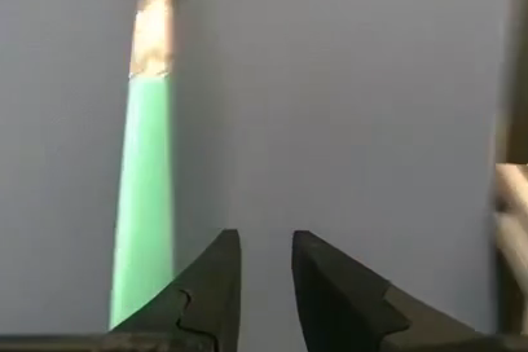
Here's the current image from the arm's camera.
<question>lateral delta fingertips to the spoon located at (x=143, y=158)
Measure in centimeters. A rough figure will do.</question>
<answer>4 cm left</answer>
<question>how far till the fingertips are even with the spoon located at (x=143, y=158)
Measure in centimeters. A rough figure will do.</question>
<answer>2 cm</answer>
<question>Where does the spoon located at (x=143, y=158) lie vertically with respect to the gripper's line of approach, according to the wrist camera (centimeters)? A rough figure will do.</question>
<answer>2 cm up</answer>
